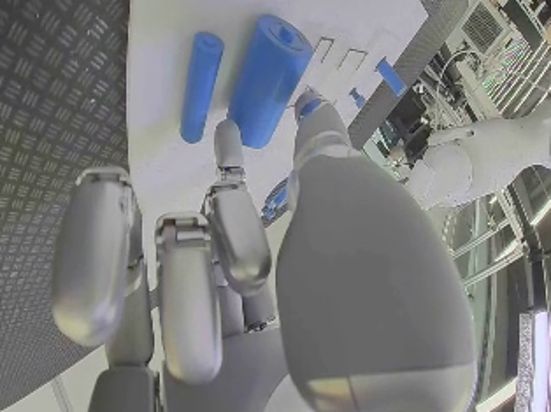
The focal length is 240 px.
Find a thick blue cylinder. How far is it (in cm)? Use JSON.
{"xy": [207, 49], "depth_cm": 9.4}
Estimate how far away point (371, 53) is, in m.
0.25
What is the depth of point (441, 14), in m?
0.34
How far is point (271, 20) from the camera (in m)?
0.11
